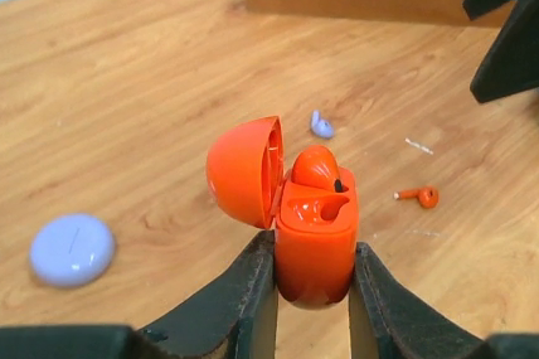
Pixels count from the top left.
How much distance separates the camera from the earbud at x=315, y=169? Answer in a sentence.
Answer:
The earbud at x=315, y=169 sits about 131 mm away.
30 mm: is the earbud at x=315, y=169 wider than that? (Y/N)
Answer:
N
